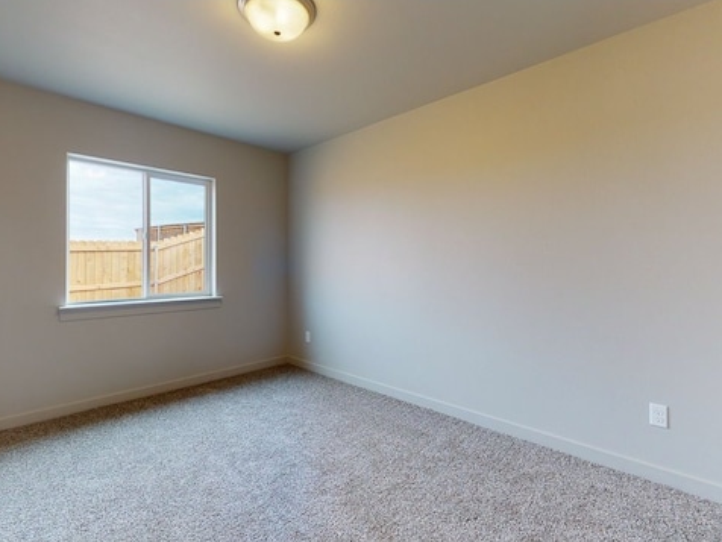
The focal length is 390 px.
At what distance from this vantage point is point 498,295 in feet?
8.92

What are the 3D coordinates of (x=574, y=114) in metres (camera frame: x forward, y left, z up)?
(2.37, -1.25, 0.92)

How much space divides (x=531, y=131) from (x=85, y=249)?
337 cm

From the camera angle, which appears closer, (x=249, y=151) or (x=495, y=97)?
(x=495, y=97)

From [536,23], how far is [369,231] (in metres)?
1.94

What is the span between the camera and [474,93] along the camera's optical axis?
282 centimetres

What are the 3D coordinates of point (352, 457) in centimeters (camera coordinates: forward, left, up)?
(231, 5, -110)

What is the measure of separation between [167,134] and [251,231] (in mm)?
1175

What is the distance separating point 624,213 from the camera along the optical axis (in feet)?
7.23

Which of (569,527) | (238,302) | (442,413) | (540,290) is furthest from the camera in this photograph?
(238,302)

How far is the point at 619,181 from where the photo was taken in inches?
87.1

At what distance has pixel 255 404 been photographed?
313 cm

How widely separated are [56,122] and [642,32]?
12.3ft

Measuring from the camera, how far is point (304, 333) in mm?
4240

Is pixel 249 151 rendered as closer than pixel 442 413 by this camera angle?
No

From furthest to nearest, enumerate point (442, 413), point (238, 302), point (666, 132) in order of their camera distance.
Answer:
point (238, 302) > point (442, 413) > point (666, 132)

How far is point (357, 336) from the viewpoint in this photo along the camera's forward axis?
369 centimetres

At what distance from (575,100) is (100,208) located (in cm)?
349

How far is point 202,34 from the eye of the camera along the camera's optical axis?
82.8 inches

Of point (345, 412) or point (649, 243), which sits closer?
point (649, 243)

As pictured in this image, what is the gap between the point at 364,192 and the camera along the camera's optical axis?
3.60m

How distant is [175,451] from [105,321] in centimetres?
137

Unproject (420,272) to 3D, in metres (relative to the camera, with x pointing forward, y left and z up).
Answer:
(3.17, -0.47, -0.01)
